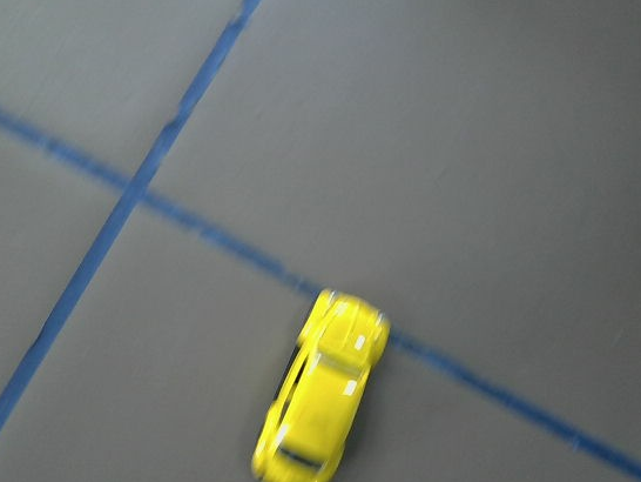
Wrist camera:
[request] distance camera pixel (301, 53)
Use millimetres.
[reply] 364
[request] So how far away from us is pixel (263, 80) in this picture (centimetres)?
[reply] 35.6
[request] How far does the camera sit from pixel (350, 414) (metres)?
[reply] 0.294
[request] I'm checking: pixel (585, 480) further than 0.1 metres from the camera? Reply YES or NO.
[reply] YES.
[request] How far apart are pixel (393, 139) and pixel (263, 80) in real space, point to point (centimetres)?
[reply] 9.3
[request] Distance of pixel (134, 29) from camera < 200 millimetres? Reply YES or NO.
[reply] NO.
